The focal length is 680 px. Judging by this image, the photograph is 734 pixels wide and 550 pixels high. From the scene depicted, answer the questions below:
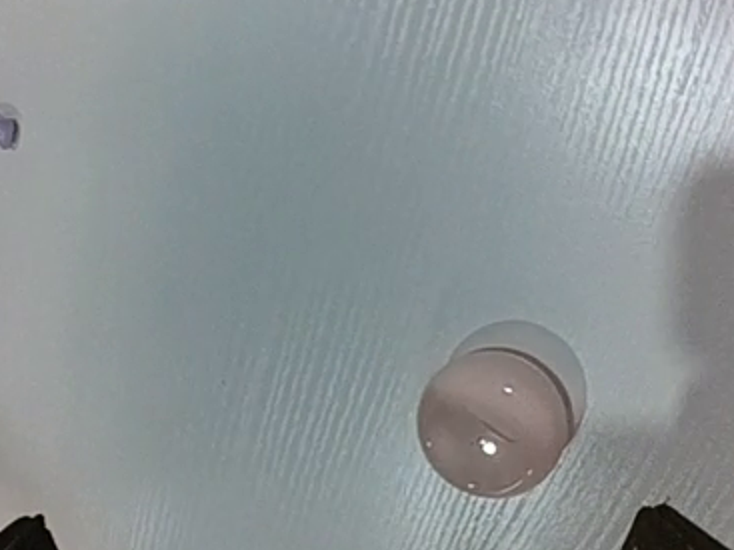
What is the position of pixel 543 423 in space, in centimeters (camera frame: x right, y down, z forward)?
(5.6, 4.8, 21.1)

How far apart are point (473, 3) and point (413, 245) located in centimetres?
8.2

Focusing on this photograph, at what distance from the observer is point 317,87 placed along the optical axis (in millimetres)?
235

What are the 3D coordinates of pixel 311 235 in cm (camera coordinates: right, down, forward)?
(-2.0, -1.4, 24.7)

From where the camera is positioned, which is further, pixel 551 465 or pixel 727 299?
pixel 551 465

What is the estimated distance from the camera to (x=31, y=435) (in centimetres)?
36.0

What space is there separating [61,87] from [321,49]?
0.149 meters

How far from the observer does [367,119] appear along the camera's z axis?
9.01 inches

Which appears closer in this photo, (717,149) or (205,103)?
(717,149)

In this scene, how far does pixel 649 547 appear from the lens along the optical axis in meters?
0.093

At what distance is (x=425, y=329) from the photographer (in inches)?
9.15

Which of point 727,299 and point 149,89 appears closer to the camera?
point 727,299

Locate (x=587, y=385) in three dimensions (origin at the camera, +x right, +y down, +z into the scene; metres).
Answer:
(0.070, 0.036, 0.209)

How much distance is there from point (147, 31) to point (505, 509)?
23.8 cm

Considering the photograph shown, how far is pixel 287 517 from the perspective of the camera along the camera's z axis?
27.7cm

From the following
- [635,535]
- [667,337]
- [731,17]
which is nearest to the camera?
[635,535]

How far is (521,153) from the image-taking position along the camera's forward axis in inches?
8.14

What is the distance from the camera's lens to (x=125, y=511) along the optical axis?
33.0 centimetres

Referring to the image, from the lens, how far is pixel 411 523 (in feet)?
0.816

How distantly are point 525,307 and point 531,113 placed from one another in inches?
2.41

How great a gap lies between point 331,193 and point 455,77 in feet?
0.199

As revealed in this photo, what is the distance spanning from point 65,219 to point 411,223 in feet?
0.598

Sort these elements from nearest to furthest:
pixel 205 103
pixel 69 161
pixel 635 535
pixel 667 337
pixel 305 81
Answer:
pixel 635 535 → pixel 667 337 → pixel 305 81 → pixel 205 103 → pixel 69 161
